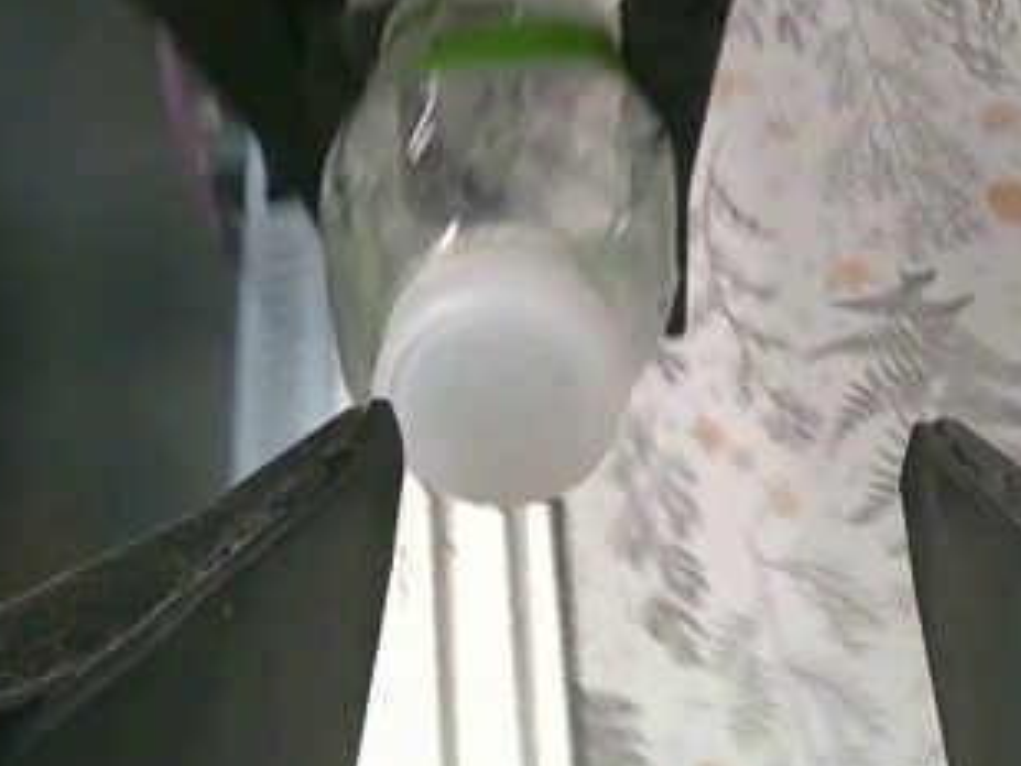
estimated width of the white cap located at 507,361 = 3.2 centimeters.
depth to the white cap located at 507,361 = 16.3 centimeters.
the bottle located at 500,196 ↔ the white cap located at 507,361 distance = 3.6 centimeters.
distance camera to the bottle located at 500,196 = 19.1 centimeters.
